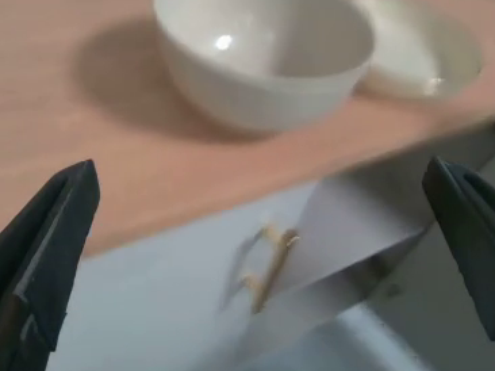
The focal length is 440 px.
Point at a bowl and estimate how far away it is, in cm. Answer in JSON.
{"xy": [267, 37], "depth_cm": 36.8}
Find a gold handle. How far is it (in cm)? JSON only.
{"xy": [284, 240], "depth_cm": 44.6}
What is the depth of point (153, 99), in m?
0.322
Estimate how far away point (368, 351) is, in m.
1.098
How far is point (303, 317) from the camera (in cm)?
95.4
